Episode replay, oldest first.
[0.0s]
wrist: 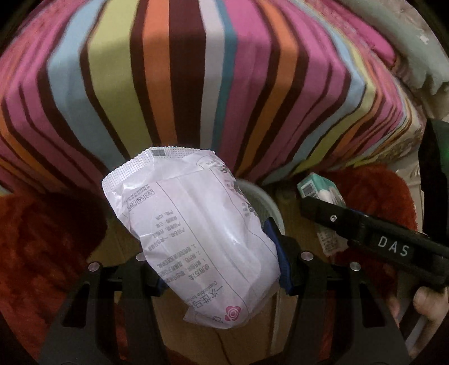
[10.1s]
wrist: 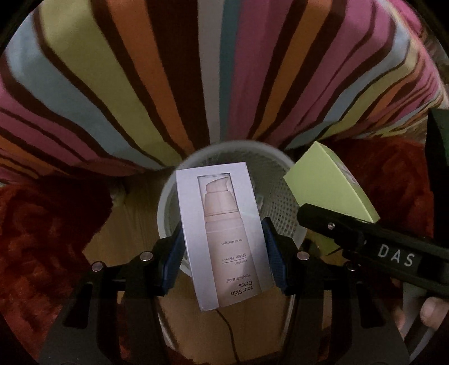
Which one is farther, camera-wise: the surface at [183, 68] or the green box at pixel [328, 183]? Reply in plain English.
The green box at pixel [328, 183] is more distant.

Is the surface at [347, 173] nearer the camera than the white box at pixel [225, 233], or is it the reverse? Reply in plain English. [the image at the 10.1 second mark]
The white box at pixel [225, 233].

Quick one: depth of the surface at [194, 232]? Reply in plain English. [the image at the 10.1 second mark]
I'd say 8.6 cm.

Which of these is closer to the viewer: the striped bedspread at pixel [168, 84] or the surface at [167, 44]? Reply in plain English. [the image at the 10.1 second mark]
The surface at [167, 44] sits closer.

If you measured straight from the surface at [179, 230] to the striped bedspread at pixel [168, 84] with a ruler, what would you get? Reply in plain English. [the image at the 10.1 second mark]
That's roughly 9.5 cm.

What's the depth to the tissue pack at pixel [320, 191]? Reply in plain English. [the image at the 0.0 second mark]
The camera is 12.7 cm from the tissue pack at pixel [320, 191].

